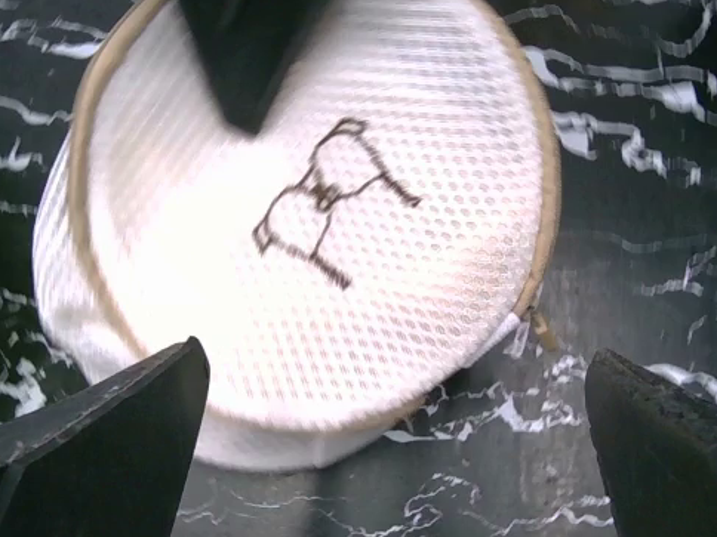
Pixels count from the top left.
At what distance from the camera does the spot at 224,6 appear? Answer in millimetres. 192
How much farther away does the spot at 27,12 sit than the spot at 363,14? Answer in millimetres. 153
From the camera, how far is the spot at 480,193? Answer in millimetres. 208
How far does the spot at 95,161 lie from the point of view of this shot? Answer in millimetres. 212
